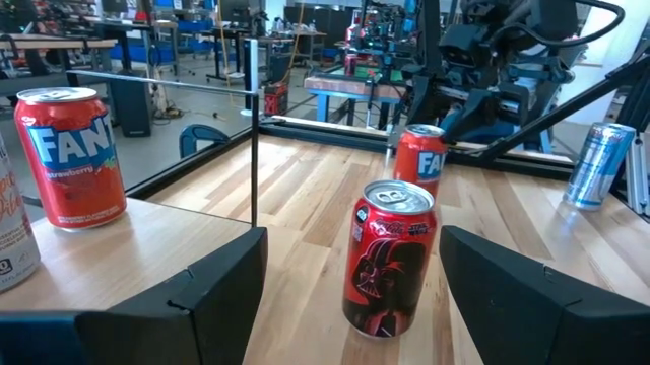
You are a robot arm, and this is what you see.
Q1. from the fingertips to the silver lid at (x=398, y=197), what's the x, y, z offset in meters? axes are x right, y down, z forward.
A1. (0.044, -0.010, 0.138)

